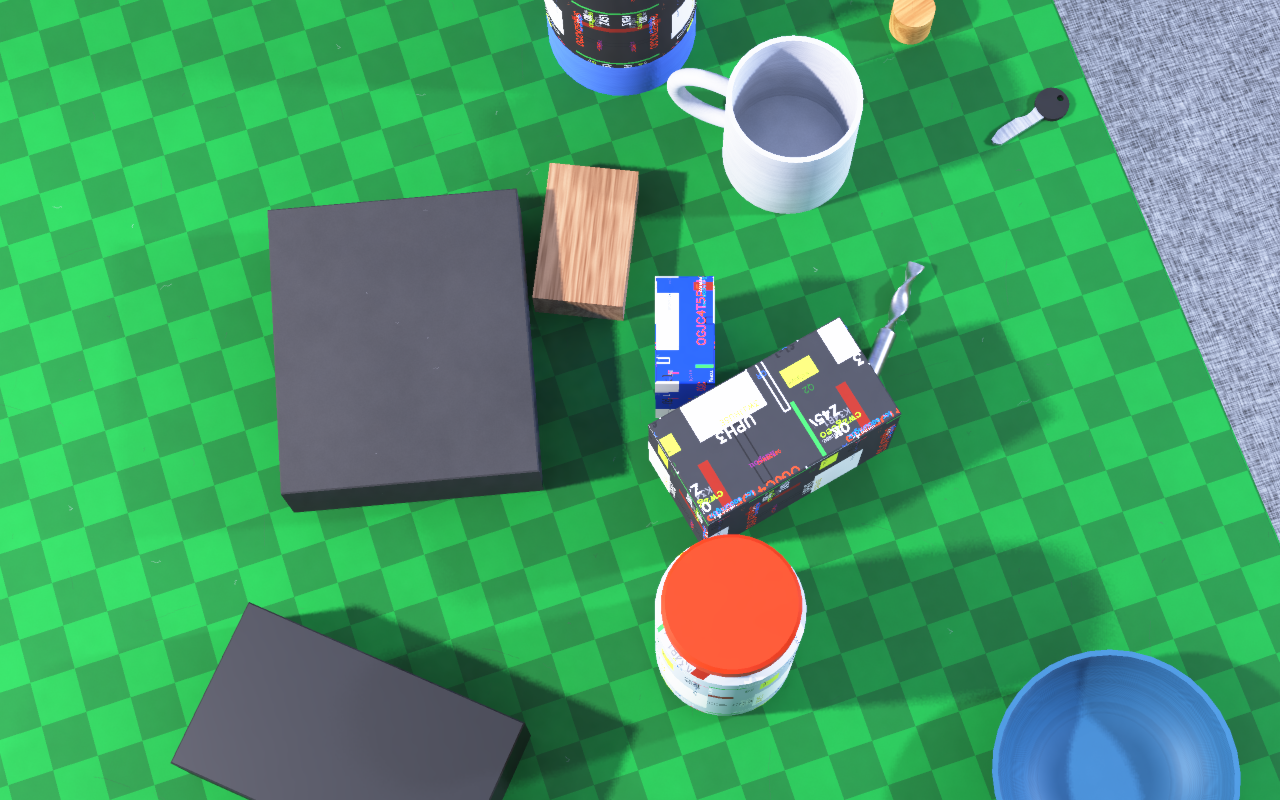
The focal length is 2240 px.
**If I'm looking through this camera, how far away is the cylinder at (911, 20)?**
1.31m

**Estimate the real-world distance between the point at (43, 586) and the point at (529, 445).**
0.28m

**How much distance lies between the point at (718, 63) and the point at (332, 729), point to point?**
0.45m

